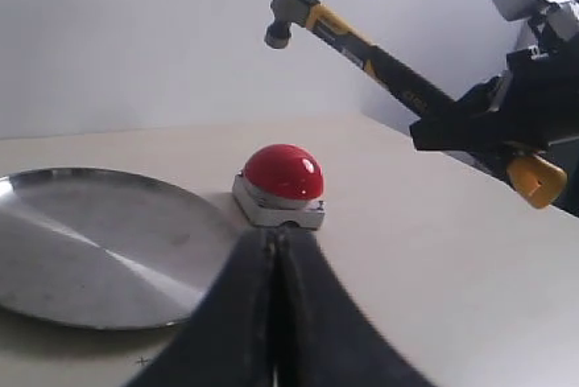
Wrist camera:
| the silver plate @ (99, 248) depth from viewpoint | 57.1 centimetres. |
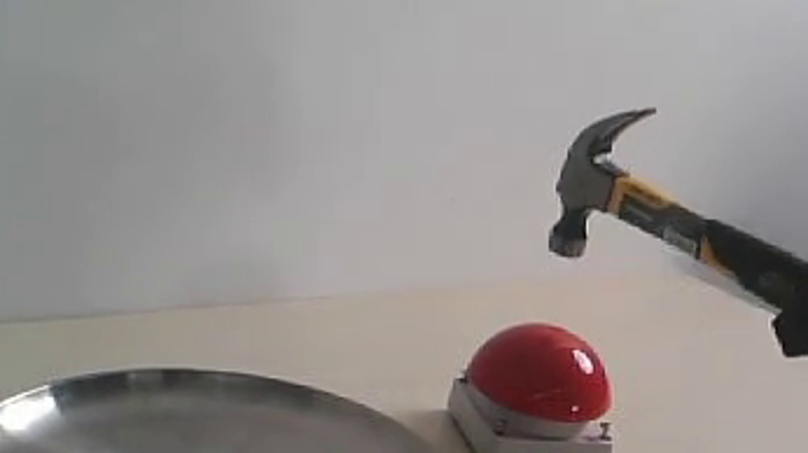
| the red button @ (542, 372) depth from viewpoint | 68.9 centimetres. |
